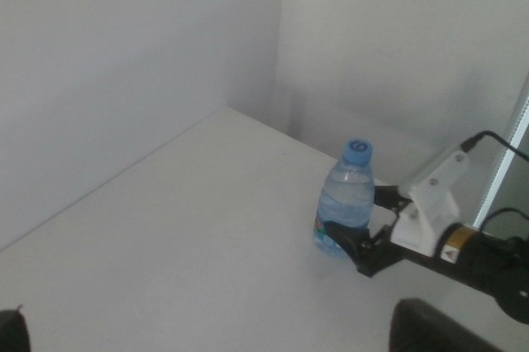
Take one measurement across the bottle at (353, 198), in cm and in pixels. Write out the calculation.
Physical size ≈ 5.8 cm
Endpoints: (321, 191), (371, 203)
Apparent size = √((371 - 321)² + (203 - 191)²) = 51 px
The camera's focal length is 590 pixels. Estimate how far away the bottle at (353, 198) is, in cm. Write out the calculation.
Distance from the camera = focal length · physical size / apparent size = 590 · 5.8 / 51 = 67.1 cm
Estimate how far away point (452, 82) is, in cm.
84.1
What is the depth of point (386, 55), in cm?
89.1
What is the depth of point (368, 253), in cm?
64.6
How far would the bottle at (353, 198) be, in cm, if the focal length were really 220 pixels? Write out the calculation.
Distance from the camera = focal length · physical size / apparent size = 220 · 5.8 / 51 = 25.0 cm
